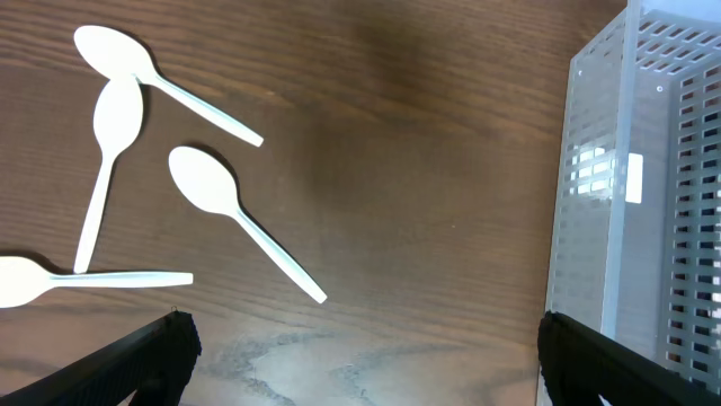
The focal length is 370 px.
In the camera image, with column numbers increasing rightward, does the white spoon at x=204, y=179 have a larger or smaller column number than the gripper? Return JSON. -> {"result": "smaller"}
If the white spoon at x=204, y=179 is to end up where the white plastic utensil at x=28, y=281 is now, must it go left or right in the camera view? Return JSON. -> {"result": "left"}
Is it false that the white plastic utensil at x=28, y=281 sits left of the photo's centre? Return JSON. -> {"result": "no"}
